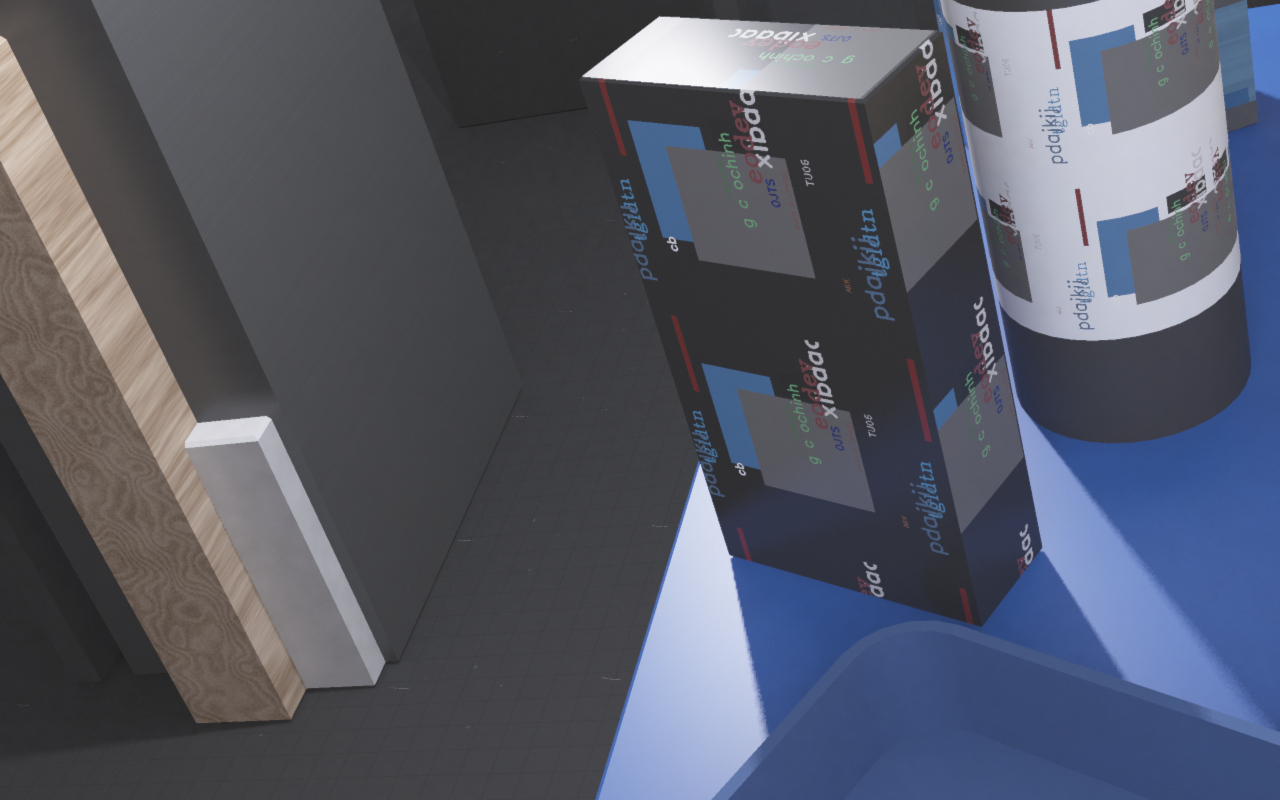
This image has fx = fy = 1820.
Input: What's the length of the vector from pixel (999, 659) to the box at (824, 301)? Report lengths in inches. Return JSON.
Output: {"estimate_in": 4.1}
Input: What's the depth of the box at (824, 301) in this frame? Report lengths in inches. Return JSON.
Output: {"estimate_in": 19.1}
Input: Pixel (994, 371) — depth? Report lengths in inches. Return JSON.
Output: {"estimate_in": 19.9}
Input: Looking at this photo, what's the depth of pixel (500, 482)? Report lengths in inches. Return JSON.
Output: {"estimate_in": 82.0}
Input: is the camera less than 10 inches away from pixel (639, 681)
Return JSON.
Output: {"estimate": false}
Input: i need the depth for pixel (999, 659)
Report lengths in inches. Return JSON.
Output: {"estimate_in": 18.2}
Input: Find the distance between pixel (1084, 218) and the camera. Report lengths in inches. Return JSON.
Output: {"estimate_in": 21.0}
